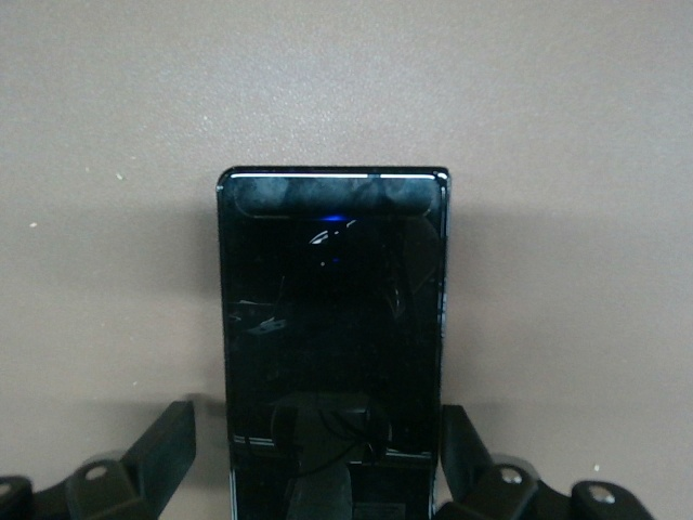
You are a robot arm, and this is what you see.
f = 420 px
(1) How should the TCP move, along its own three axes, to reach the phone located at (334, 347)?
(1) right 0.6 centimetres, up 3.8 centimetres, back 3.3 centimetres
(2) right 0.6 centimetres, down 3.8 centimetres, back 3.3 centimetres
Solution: 1
